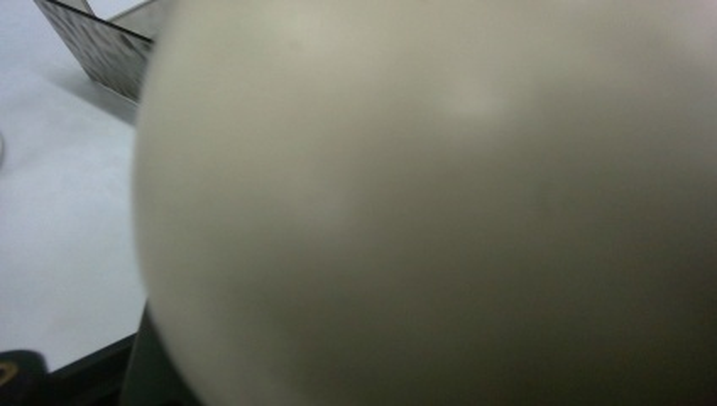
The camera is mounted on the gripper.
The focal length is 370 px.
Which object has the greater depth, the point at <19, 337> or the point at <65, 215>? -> point at <65, 215>
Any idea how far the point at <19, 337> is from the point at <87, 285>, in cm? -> 3.6
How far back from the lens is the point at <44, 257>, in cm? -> 21.7
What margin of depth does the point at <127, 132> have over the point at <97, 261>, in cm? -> 6.6
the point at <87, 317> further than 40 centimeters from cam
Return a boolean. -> False
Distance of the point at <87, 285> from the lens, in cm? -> 20.6
